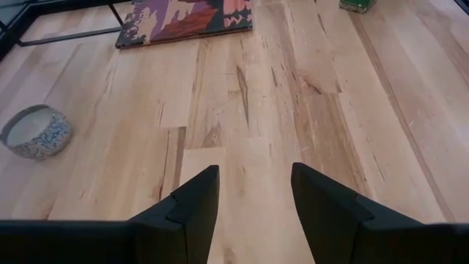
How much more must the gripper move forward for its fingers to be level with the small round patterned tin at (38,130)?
5.6 in
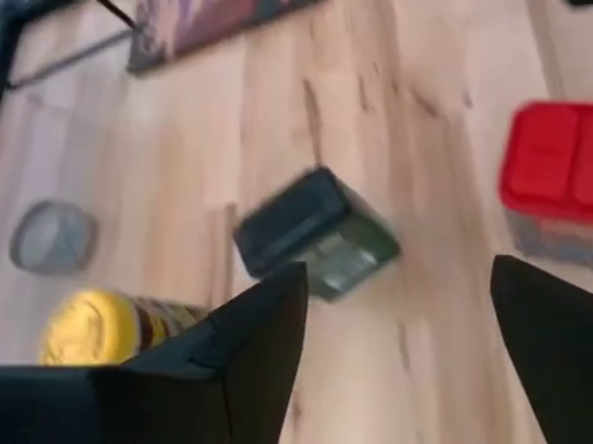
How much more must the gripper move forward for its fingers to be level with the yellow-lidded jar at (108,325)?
2.3 in
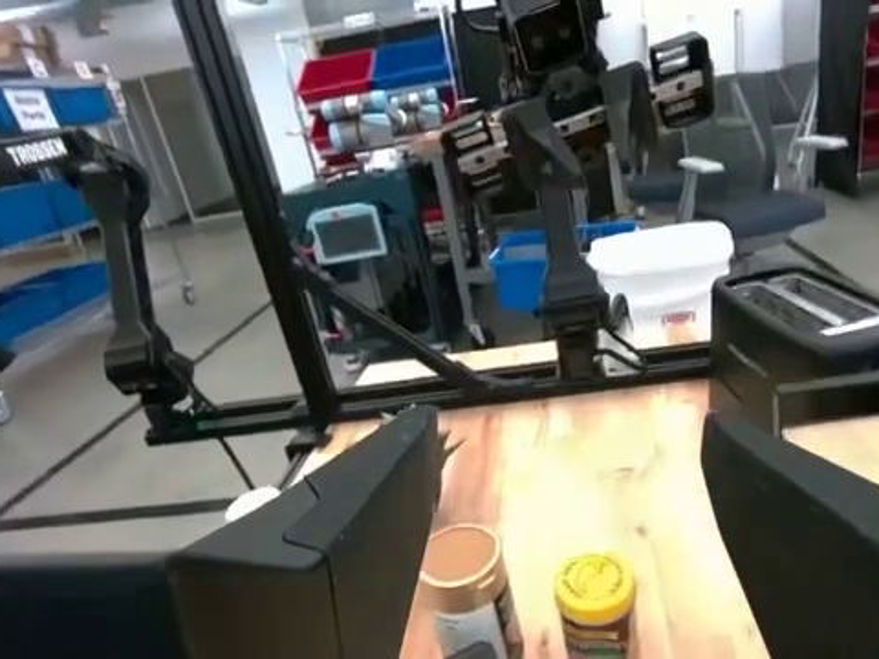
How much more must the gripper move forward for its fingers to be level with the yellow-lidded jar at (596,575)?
7.6 in
